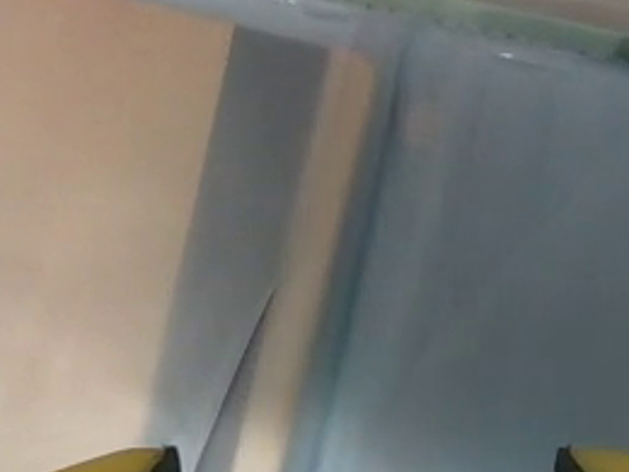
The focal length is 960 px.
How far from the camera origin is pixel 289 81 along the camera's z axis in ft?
0.383

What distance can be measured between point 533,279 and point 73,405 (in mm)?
65

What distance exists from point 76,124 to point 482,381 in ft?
0.204

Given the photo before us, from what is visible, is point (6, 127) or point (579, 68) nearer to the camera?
point (579, 68)

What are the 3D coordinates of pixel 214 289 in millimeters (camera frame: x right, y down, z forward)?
(-13, 7, 124)

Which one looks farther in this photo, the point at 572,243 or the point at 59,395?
the point at 59,395

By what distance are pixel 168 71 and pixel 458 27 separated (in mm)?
38

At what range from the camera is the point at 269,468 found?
0.125 m

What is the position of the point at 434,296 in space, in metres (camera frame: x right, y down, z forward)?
(0.014, 0.007, 0.114)

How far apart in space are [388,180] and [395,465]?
3.5 cm

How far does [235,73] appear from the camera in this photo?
0.119 m

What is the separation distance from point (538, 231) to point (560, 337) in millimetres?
12

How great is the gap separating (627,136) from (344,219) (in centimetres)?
3.5

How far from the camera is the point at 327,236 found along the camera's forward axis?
0.118m

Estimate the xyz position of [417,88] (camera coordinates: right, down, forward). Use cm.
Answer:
(1.2, -1.8, 11.2)

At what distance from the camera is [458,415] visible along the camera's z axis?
0.115m

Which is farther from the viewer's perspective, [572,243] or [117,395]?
[117,395]

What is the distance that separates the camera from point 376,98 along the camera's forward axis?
0.113 metres

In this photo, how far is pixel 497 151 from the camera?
0.109 metres

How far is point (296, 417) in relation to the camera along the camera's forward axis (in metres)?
0.122

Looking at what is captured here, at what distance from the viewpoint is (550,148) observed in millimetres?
107
